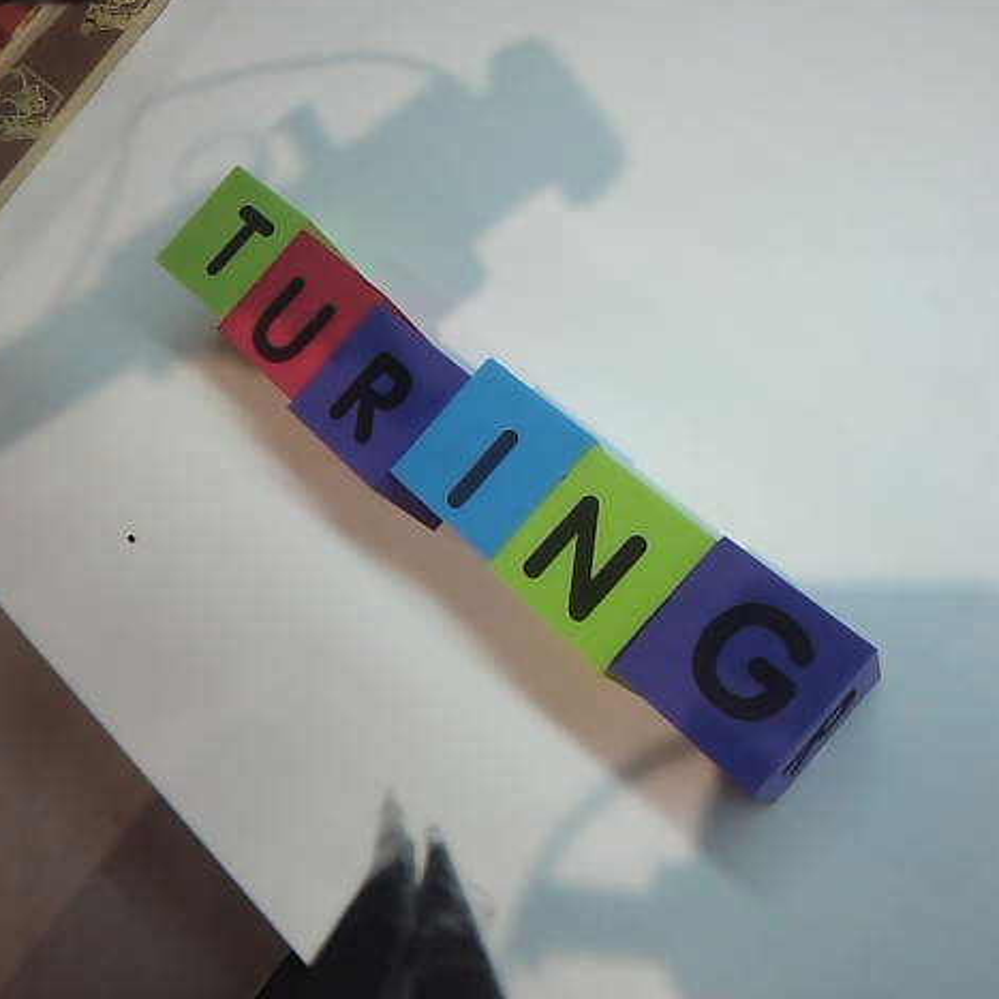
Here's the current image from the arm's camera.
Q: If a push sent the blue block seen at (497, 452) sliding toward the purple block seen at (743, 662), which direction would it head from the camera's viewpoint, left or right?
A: Right.
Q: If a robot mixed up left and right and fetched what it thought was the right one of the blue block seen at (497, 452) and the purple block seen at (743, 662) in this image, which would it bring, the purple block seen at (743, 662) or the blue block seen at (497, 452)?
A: The blue block.
